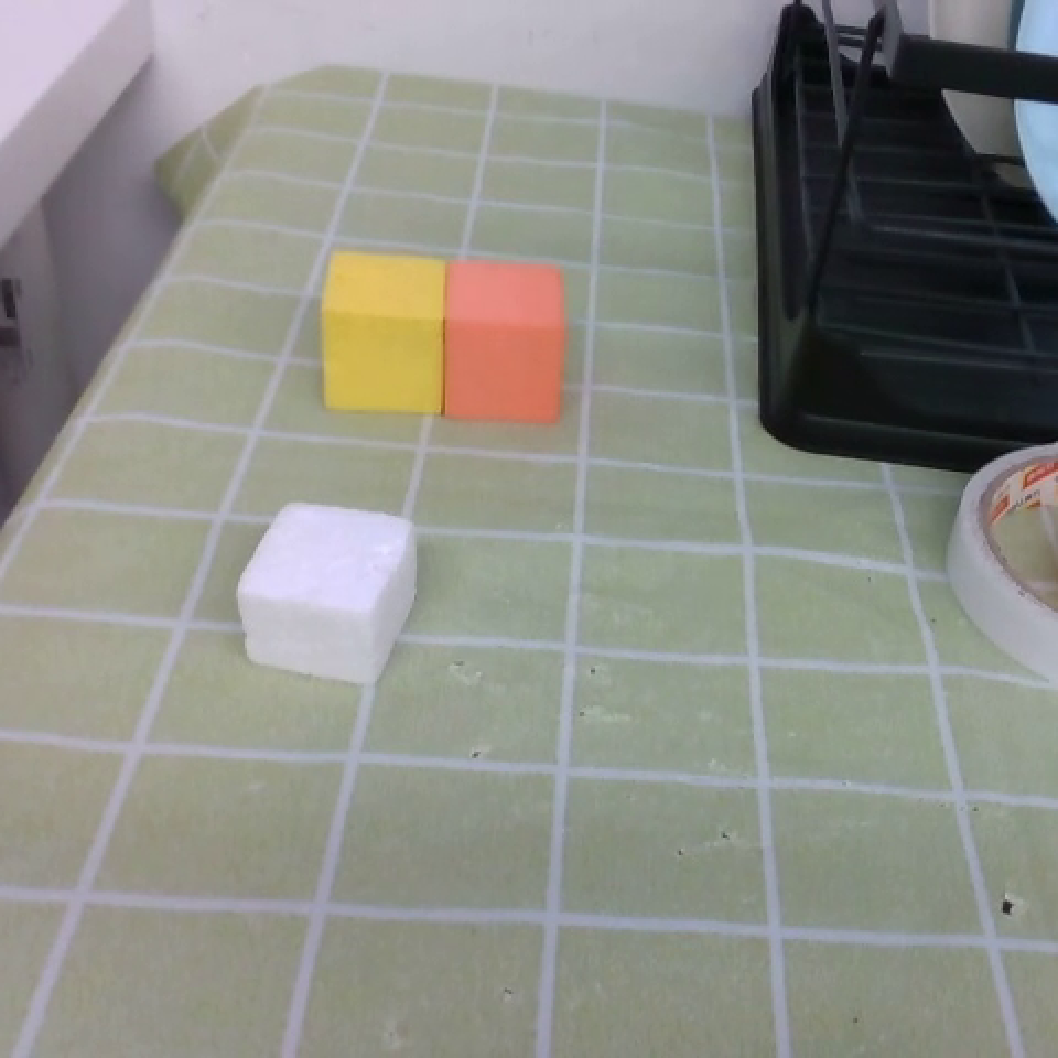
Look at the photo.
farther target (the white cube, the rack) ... The rack.
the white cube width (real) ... 4.1 cm.
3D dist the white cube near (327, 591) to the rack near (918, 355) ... 19.5 cm.
